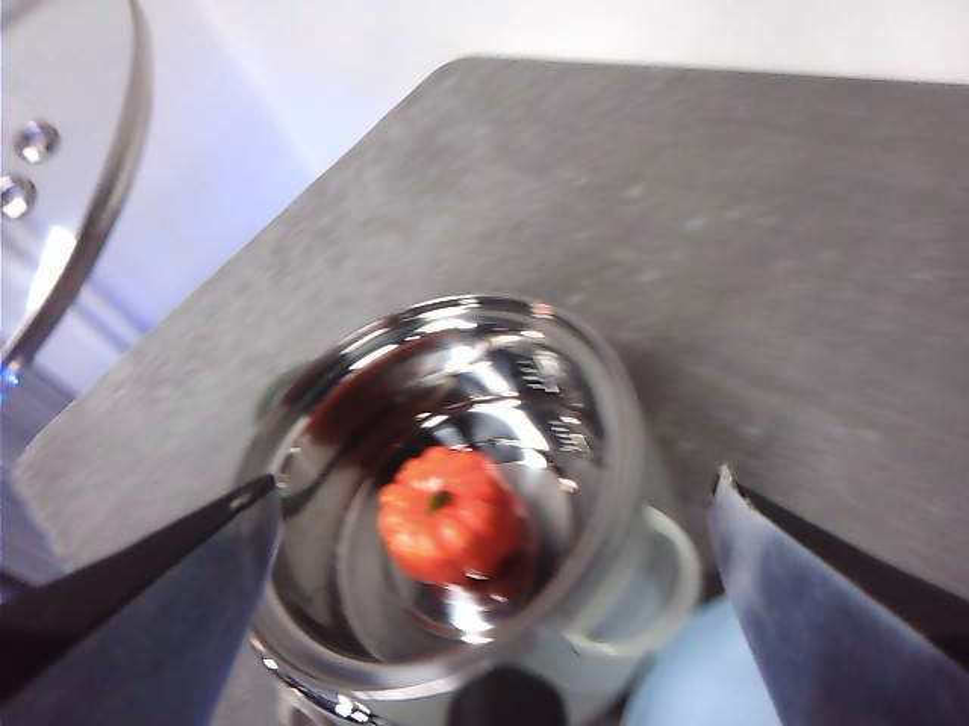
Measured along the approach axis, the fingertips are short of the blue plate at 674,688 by seventeen centimetres.
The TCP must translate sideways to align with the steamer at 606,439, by six centimetres right.
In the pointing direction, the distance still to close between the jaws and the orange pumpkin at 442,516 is twenty centimetres.
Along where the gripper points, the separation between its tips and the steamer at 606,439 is twenty centimetres.
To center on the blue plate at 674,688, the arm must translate right.
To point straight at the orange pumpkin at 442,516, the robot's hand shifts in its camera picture down.
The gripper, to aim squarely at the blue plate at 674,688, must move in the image down.
